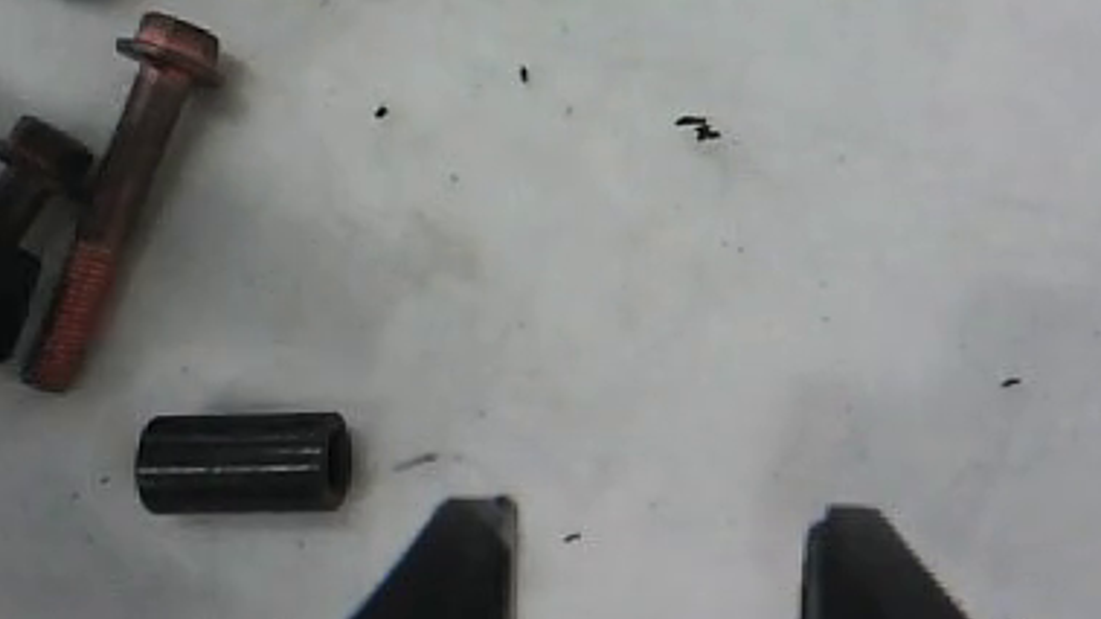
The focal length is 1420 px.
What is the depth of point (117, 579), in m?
0.269
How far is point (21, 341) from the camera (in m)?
0.275
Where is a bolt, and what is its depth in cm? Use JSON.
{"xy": [175, 53], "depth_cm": 27.0}
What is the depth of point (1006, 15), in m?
0.274
